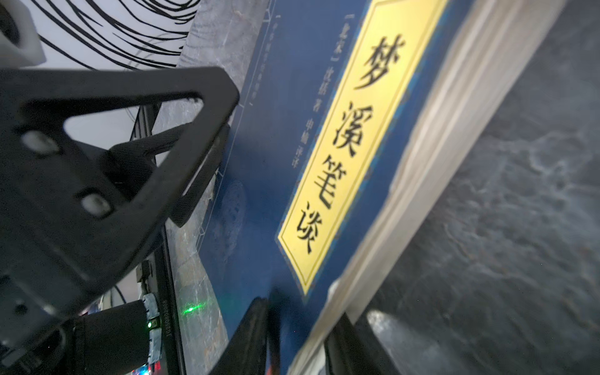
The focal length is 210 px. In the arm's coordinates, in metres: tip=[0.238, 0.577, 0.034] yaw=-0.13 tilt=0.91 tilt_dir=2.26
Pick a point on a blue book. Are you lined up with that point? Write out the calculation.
Blue book: pixel (347, 60)
Where the gripper would land if it went straight down: (291, 305)
Offset right in the image ≈ 0.035 m
Offset up in the image ≈ 0.090 m
Image right, in the arm's axes = (cos(yaw), sin(yaw)) = (cos(-0.13), sin(-0.13)) = (0.992, -0.130)
Image up, in the arm's axes = (-sin(yaw), cos(yaw)) = (0.130, 0.992)
Move = offset right × image right + offset up × image up = 0.035 × (0.992, -0.130) + 0.090 × (0.130, 0.992) = (0.046, 0.085) m
Goal = tip + move = (0.238, 0.577) + (0.046, 0.085) = (0.284, 0.662) m
Length of the move = √(0.046² + 0.085²) = 0.097 m
Lined up (within 0.02 m)? 0.097 ≥ 0.02, so no
